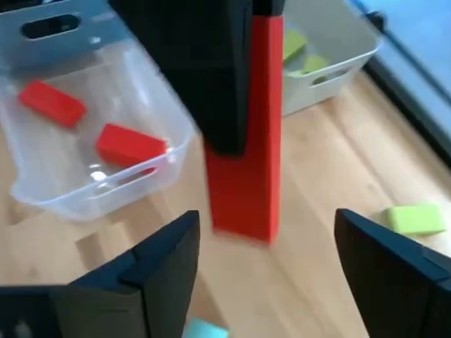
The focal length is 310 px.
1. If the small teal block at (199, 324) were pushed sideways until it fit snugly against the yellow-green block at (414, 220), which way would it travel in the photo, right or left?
right
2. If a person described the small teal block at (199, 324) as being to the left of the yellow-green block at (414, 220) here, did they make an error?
no
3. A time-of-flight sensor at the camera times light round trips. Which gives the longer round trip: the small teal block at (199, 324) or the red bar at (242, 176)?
the small teal block
